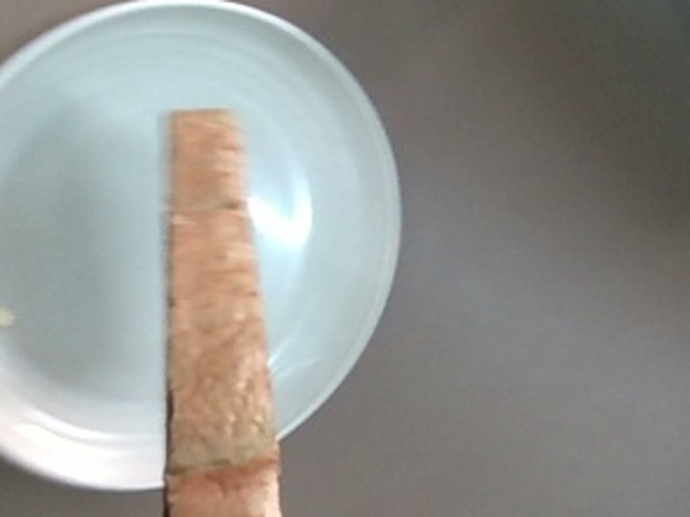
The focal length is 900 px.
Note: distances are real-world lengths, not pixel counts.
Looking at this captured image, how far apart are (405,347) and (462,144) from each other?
10.8cm

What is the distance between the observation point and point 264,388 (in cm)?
11.9

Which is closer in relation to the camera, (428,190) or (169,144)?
(169,144)

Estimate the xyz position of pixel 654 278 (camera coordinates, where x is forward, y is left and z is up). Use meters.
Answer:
(0.568, -0.190, -0.013)

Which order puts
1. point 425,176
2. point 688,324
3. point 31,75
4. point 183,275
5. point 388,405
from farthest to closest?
point 688,324, point 388,405, point 425,176, point 31,75, point 183,275

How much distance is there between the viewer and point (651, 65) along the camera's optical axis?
505 mm

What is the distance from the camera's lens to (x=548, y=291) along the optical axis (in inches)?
20.47

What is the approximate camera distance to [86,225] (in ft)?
1.140

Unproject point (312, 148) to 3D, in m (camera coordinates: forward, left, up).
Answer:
(0.394, 0.015, 0.047)

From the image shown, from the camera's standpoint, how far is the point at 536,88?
1.524 ft

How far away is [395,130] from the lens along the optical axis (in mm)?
425

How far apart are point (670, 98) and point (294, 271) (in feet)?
0.821

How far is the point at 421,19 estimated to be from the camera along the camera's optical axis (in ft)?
1.359

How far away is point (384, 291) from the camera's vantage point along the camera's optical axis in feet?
1.438

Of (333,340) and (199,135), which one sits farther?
(333,340)

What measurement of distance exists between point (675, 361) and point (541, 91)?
0.801ft

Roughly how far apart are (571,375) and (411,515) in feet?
0.433

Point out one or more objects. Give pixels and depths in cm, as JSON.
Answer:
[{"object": "slice", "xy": [215, 467], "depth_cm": 11.1}, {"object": "plate", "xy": [58, 259], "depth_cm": 34.6}]
